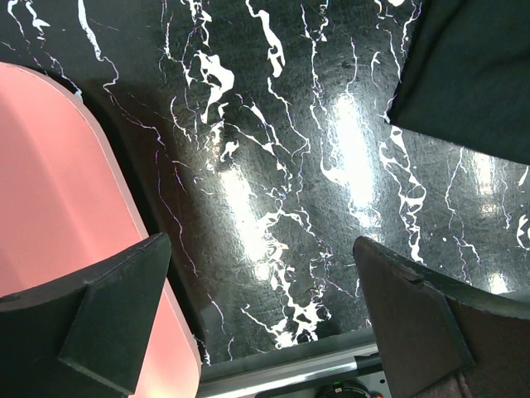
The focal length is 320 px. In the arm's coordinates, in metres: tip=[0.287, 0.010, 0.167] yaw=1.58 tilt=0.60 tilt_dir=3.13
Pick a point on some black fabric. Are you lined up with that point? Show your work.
Black fabric: pixel (462, 93)
Going straight down, the gripper lands at: (261, 177)
Gap right in the picture ≈ 0.170 m
Gap up in the picture ≈ 0.076 m
Picture right, in the arm's axes = (cos(yaw), sin(yaw)) = (cos(1.58), sin(1.58)) = (-0.009, 1.000)
Picture up, in the arm's axes = (-sin(yaw), cos(yaw)) = (-1.000, -0.009)
Move = gap right * picture right + gap up * picture up = 0.170 * (-0.009, 1.000) + 0.076 * (-1.000, -0.009) = (-0.078, 0.169) m
Goal = tip + move = (0.287, 0.010) + (-0.078, 0.169) = (0.209, 0.179) m
Length of the move = sqrt((-0.078)^2 + 0.169^2) = 0.186 m
Lined up (within 0.02 m)? 0.186 >= 0.02, so no
